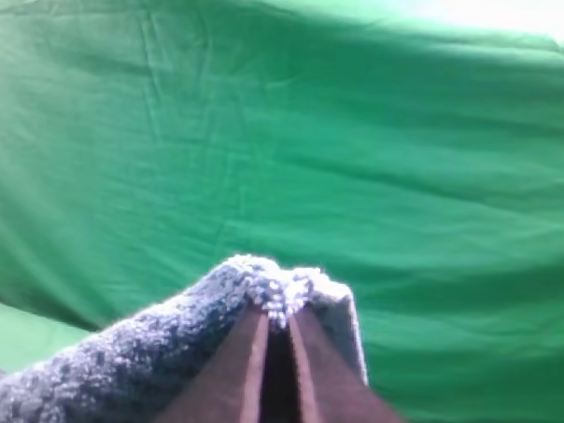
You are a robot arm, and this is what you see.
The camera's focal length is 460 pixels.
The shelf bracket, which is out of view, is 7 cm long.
Input: how far away is the spot at pixel 338,215 from the camera in this shot
Answer in a sentence.
Output: In camera coordinates, the spot at pixel 338,215 has a depth of 0.429 m.
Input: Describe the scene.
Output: A fuzzy grey-blue towel is at the bottom of the view, held up by the gripper's dark jaws. Behind it, a wrinkled green cloth fills most of the picture, with a bright pale area at the top right.
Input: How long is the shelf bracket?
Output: 7 cm
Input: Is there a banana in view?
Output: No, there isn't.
Input: camera to the towel located at 267,280 distance pls
Answer in a sentence.
Output: From the lens, the towel located at 267,280 is about 0.112 m away.
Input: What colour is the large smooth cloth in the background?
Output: The large smooth cloth is green.
